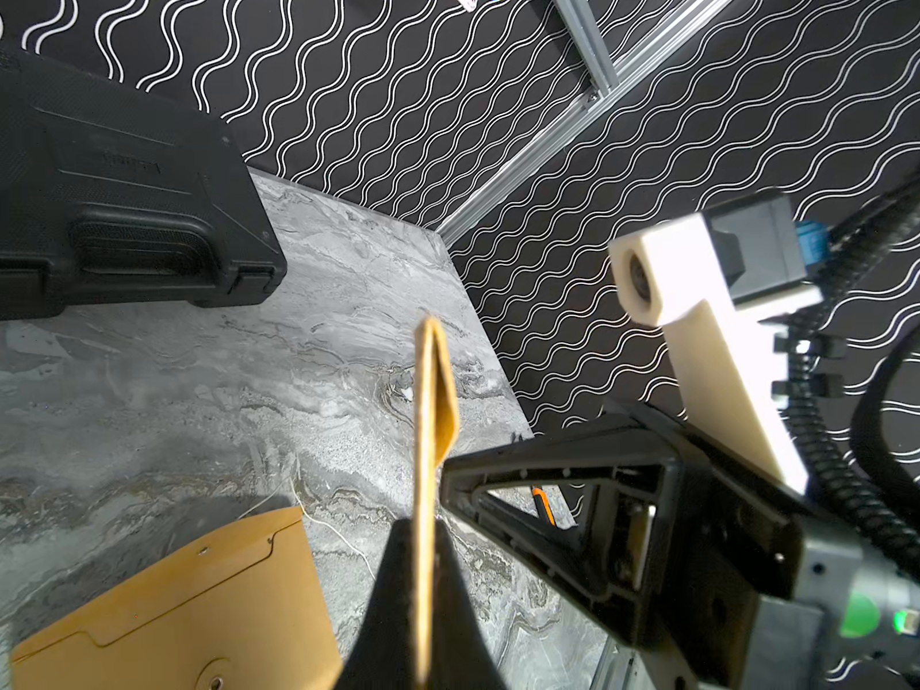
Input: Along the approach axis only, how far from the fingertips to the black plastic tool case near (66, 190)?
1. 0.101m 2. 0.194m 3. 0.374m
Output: 2
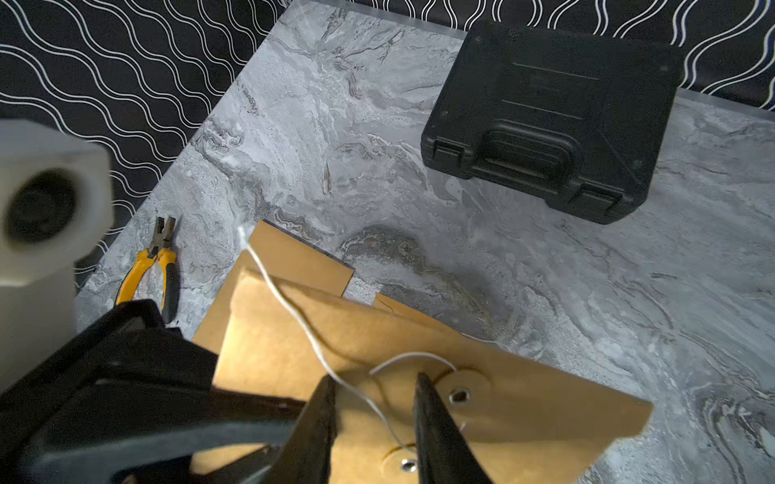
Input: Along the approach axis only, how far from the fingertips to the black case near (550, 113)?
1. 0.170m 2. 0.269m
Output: 2
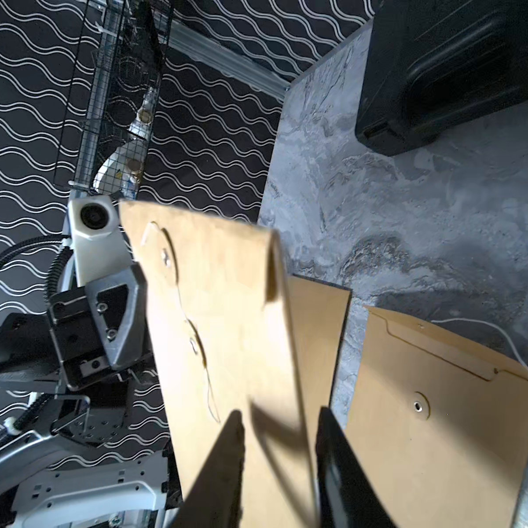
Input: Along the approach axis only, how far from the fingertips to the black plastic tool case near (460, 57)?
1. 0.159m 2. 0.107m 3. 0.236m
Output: 3
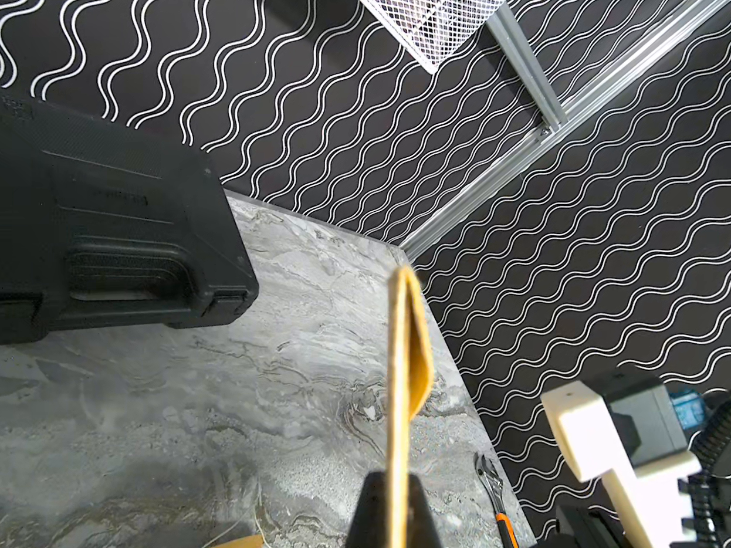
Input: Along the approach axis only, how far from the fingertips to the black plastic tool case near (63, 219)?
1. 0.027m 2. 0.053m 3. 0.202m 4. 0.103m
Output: 3
